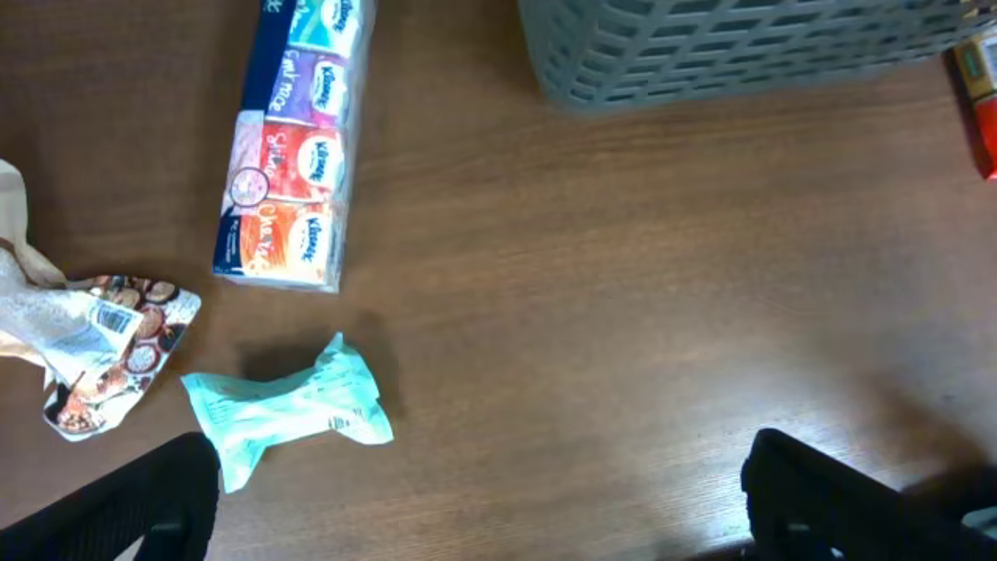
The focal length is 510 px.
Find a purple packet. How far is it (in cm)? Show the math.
Position in the image: (309, 100)
Opposite edges: (275, 83), (347, 97)
Span in the image = sqrt((347 - 275)**2 + (97 - 83)**2) = 73 px
True span ~ 4.8 cm
Distance from the camera = focal length * true span / span in the image = 510 * 4.8 / 73 = 33.5 cm
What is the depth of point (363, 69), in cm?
38.9
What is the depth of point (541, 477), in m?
0.374
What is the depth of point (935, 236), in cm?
42.9
